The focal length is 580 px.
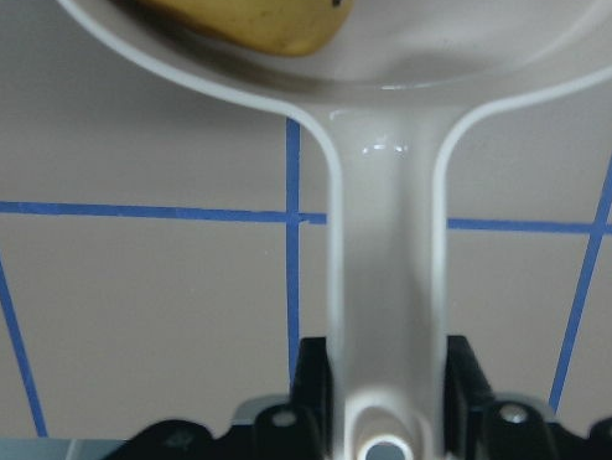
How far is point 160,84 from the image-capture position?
40.6 centimetres

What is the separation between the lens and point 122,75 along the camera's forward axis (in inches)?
15.93

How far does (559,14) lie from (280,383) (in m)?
0.400

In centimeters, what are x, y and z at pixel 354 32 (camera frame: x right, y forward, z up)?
(1.8, 21.0, 7.2)

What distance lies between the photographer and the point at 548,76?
6.94 inches

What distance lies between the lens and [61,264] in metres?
0.473

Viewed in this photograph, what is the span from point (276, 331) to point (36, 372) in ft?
0.708

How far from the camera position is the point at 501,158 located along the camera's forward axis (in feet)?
1.374

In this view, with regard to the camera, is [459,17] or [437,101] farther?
[459,17]

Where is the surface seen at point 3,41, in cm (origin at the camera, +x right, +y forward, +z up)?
(-20.1, 39.8, 12.5)

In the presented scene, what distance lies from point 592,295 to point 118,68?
406 mm

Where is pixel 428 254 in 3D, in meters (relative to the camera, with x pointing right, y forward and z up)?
(0.033, 0.155, -0.007)

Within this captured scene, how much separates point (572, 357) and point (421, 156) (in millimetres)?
415

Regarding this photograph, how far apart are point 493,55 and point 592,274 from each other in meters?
0.320

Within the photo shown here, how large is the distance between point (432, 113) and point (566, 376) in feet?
1.412

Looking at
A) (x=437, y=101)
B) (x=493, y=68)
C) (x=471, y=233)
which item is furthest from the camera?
(x=471, y=233)

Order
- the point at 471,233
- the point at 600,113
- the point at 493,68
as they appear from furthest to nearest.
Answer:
the point at 471,233 > the point at 600,113 > the point at 493,68

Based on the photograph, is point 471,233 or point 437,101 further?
point 471,233

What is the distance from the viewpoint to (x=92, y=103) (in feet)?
1.358

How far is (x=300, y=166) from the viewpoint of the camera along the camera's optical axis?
0.428 metres

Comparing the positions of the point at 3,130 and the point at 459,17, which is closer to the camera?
the point at 459,17

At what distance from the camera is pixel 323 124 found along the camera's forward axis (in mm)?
162

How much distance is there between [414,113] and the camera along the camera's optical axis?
0.162m
